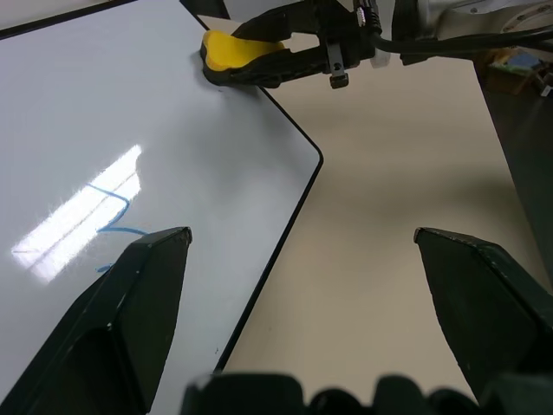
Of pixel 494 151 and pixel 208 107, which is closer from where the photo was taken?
pixel 208 107

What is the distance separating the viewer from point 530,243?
0.31 metres

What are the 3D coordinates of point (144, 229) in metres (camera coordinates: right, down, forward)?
(-0.070, 0.012, 0.181)

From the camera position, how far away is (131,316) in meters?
0.06

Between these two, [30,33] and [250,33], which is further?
[250,33]

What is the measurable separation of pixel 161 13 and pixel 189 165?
0.14 metres

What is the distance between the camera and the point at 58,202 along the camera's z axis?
0.16 metres

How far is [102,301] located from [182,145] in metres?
0.17

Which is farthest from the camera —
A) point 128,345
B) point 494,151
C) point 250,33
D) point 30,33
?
point 494,151

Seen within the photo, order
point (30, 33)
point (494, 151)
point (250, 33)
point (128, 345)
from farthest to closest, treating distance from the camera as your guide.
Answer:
1. point (494, 151)
2. point (250, 33)
3. point (30, 33)
4. point (128, 345)

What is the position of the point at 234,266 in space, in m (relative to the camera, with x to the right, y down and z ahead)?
(-0.026, 0.036, 0.208)

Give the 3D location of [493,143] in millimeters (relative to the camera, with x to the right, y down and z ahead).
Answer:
(264, -78, 413)

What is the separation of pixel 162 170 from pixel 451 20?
22.2 centimetres

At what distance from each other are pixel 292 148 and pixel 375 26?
0.366 ft

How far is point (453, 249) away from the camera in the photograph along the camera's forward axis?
3.27 inches

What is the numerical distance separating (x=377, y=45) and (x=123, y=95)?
0.540ft

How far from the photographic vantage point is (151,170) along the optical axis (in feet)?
0.65

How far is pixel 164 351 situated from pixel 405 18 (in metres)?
0.25

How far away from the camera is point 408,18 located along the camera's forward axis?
23.4cm

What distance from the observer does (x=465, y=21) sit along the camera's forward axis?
9.33 inches

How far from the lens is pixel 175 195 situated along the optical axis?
7.97 inches

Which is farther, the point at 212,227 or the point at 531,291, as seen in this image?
the point at 212,227

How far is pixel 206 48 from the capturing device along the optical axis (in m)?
0.26
